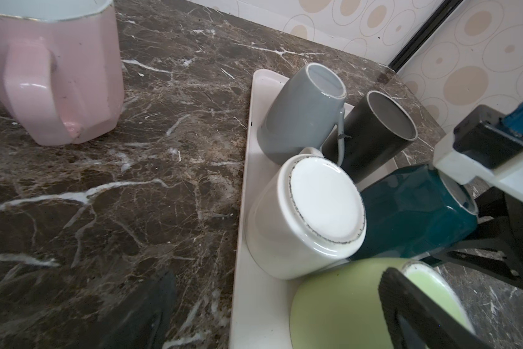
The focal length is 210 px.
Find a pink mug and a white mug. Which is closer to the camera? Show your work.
Pink mug: pixel (48, 39), depth ≈ 11.2 cm
White mug: pixel (305, 220), depth ≈ 14.1 cm
Compare the depths: 11.2 < 14.1
Closer: pink mug
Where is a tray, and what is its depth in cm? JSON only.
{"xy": [263, 295], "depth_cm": 18.3}
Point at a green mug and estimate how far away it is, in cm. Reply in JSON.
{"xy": [336, 314], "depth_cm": 14.0}
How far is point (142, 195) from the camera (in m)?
0.187
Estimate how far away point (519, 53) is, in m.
0.531
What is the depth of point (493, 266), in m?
0.189
